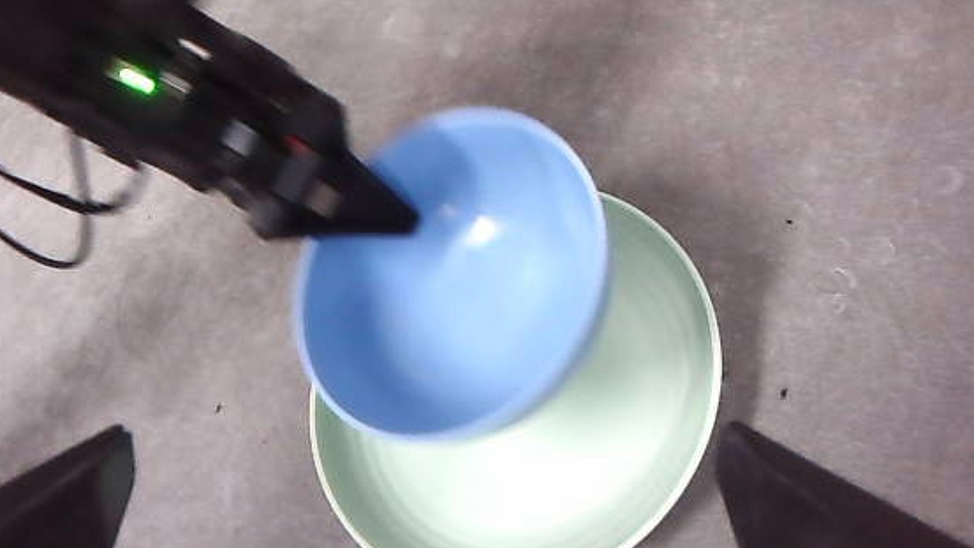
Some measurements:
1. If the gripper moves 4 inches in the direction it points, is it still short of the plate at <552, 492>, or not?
yes
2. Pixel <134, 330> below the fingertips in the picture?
no
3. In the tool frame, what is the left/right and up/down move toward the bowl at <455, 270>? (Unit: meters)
0.013 meters right and 0.062 meters down
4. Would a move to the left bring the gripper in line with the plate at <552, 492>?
no
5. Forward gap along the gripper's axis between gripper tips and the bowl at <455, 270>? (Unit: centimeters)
22.7 centimeters
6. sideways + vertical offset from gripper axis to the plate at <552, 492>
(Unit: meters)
0.056 meters right and 0.151 meters down
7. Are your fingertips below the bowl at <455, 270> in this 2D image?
yes
